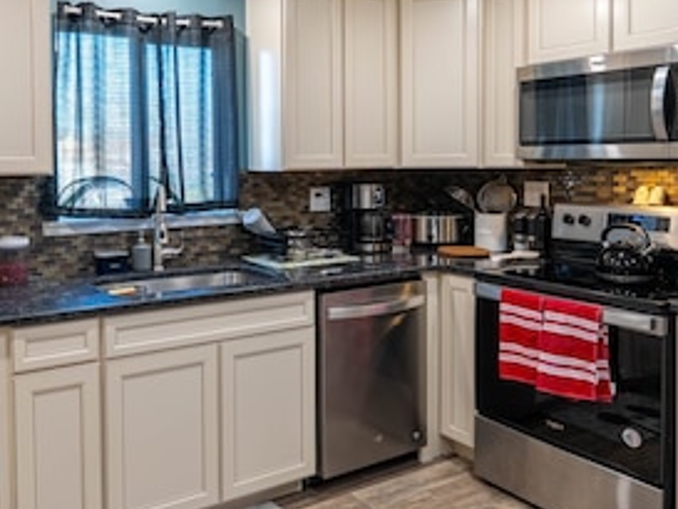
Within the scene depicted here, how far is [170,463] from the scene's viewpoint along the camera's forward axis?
2411 millimetres

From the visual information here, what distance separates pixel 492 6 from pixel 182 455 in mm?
2520

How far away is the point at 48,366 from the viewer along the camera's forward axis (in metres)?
2.06

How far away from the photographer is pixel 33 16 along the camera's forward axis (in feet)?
7.13

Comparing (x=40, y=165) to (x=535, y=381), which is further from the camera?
(x=535, y=381)

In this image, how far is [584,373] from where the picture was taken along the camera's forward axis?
261 cm

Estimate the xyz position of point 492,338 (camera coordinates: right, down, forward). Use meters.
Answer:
(0.62, 0.34, 3.01)

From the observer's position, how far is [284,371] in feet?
8.85

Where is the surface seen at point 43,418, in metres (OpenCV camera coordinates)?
(-0.99, 0.54, 2.08)

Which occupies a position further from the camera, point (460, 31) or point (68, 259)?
point (460, 31)

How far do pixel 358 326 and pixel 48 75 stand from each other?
165 cm

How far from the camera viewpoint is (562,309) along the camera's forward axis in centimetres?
266

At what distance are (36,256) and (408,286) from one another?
1.64m

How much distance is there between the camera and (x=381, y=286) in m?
2.96

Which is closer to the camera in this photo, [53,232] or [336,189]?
[53,232]

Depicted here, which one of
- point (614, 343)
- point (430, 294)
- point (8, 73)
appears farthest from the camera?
point (430, 294)

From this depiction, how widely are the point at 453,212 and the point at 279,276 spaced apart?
1517mm

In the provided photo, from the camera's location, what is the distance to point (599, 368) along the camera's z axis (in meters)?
2.58

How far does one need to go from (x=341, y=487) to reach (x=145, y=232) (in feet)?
4.58

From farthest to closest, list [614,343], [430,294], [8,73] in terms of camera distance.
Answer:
[430,294], [614,343], [8,73]

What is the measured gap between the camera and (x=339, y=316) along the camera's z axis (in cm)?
282

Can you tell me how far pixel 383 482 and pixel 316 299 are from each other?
90 centimetres

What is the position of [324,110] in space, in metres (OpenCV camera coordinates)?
(-0.09, -0.71, 3.16)
